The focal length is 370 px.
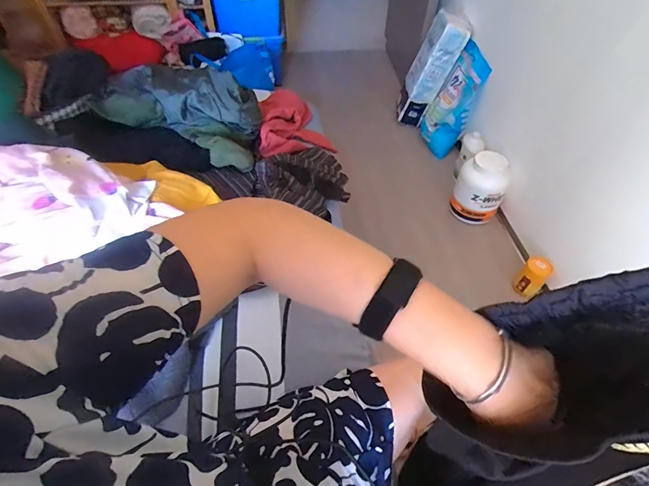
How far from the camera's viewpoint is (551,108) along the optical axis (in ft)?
5.771

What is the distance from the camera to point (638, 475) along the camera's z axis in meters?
0.879

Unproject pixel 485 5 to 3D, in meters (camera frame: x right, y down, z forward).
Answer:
(0.774, -1.143, 1.758)

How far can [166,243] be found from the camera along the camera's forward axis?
9.95 inches

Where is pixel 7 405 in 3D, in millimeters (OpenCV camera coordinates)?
(-147, 75, 170)

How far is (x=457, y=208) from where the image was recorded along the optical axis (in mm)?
1493

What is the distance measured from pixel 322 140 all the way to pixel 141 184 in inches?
21.77

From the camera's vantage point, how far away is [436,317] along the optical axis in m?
0.276

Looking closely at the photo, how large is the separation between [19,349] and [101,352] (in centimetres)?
4.0

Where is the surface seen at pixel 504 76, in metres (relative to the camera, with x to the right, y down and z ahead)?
(0.909, -0.840, 1.841)

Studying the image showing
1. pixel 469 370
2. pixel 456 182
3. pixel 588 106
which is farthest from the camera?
pixel 588 106

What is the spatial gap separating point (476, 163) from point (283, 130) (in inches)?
31.88

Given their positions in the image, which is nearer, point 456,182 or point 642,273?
point 642,273

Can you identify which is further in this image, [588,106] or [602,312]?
[588,106]

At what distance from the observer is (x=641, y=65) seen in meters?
1.557

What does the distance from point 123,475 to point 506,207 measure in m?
2.047

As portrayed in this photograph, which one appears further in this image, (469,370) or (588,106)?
(588,106)

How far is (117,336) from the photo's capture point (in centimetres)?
21.8

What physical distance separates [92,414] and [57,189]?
0.585 metres

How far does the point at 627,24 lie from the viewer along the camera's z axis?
150.5 cm

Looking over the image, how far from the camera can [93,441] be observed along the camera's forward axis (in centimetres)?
20.1

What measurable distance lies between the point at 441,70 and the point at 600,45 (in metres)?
0.646

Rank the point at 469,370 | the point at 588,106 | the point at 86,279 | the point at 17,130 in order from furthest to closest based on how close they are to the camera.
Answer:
the point at 588,106 > the point at 17,130 > the point at 469,370 > the point at 86,279
